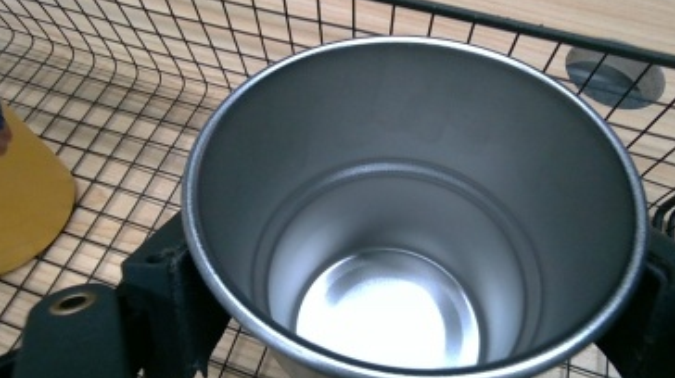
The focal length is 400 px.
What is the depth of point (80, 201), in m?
0.174
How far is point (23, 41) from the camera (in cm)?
21.8
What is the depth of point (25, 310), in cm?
15.4
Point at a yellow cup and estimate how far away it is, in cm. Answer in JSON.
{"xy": [12, 204], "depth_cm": 14.0}
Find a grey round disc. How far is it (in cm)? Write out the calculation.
Position in the image: (614, 76)
Opposite edges: (567, 71), (663, 92)
Apparent size = sqrt((663 - 567)**2 + (92 - 71)**2) = 98 px
True size ~ 4.8 cm
Depth = focal length * true size / apparent size = 400 * 4.8 / 98 = 19.6 cm
